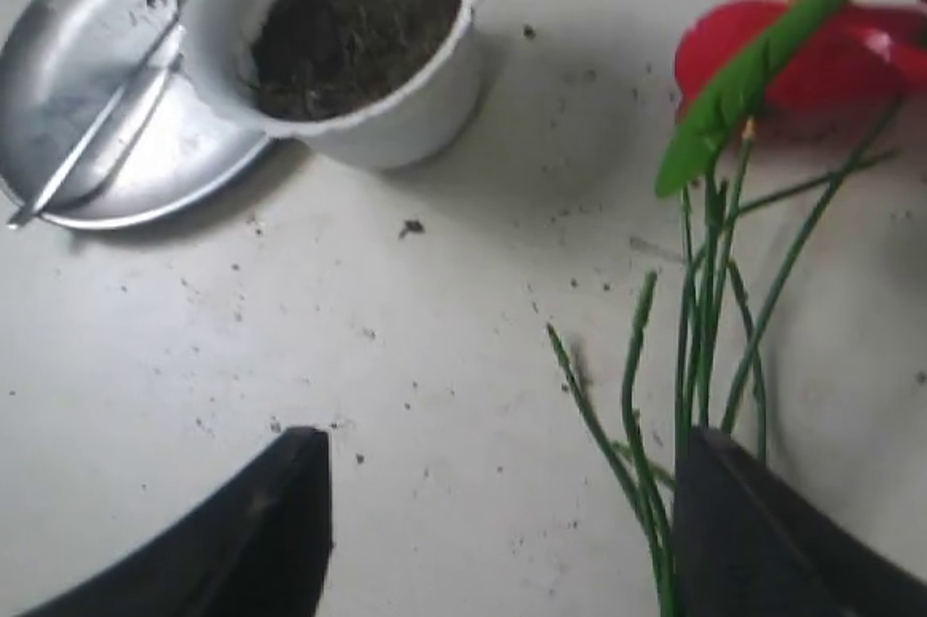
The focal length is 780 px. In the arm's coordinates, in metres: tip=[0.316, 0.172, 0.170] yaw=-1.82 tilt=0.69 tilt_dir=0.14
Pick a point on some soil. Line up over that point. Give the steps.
Soil: at (348, 34)
Where the gripper would land: (642, 491)
Gap right in the picture ≈ -0.117 m
Gap up in the picture ≈ 0.189 m
Picture right, in the arm's axes = (cos(yaw), sin(yaw)) = (cos(-1.82), sin(-1.82)) = (-0.247, -0.969)
Picture up, in the arm's axes = (-sin(yaw), cos(yaw)) = (0.969, -0.247)
Move = gap right × picture right + gap up × picture up = -0.117 × (-0.247, -0.969) + 0.189 × (0.969, -0.247) = (0.212, 0.067) m
Goal = tip + move = (0.316, 0.172) + (0.212, 0.067) = (0.528, 0.239) m
Length of the move = √(0.212² + 0.067²) = 0.222 m
Lined up before the move (within 0.02 m)? 0.222 ≥ 0.02, so no
